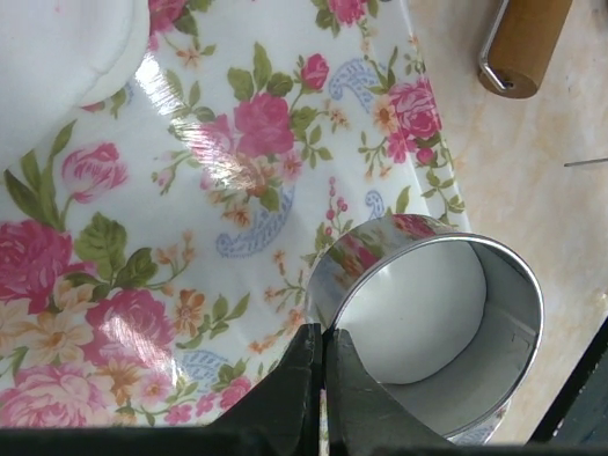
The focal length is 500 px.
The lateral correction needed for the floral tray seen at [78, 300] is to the left.
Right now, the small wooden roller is 7.5 in from the gripper tips.
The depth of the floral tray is 6.2 in.
